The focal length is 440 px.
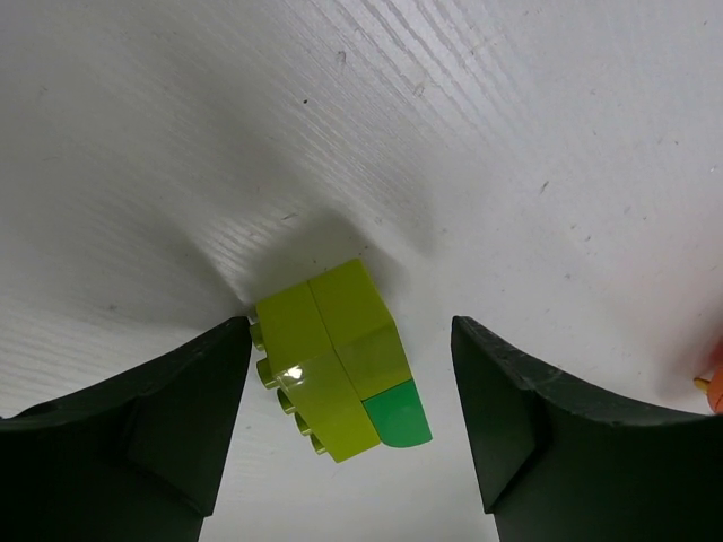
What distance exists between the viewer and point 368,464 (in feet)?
0.79

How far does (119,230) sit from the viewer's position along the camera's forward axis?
0.377ft

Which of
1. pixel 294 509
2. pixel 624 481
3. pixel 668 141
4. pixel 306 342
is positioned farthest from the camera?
pixel 294 509

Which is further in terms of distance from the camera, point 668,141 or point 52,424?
point 668,141

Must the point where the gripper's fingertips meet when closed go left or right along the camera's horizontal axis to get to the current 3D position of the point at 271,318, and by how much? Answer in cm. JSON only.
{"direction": "left", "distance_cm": 2.2}

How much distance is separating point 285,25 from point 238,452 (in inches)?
6.57

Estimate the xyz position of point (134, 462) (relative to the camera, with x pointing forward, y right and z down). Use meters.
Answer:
(0.077, -0.040, 0.033)

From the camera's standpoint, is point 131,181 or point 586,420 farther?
point 131,181

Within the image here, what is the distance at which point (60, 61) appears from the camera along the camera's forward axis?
89 mm

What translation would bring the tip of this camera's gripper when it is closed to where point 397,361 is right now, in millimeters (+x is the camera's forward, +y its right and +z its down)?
(-19, 15, 9)

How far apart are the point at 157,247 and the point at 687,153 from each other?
198 mm

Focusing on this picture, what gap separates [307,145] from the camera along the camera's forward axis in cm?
11.8

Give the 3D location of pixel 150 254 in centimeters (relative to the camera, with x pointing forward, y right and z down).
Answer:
(12.2, -5.9, -0.6)

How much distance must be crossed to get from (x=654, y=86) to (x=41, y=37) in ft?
0.57

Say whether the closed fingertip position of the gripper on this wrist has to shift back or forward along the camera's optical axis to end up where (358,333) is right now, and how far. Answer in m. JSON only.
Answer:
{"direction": "back", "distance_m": 0.026}

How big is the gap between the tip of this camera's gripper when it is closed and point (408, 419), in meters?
0.04

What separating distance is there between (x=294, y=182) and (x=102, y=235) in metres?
0.05

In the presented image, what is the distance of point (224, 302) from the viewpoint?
0.461 feet

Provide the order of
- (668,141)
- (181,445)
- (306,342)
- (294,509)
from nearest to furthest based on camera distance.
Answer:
(181,445) < (306,342) < (668,141) < (294,509)

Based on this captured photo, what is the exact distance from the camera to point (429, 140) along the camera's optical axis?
0.428 feet

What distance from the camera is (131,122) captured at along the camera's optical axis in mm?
101

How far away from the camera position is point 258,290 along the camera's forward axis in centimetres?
14.2

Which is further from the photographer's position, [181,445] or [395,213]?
[395,213]

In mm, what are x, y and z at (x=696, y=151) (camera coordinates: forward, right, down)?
(176, 133, -50)

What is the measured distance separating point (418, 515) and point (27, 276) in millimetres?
292

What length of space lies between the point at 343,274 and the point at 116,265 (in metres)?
0.06

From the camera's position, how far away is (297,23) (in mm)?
100
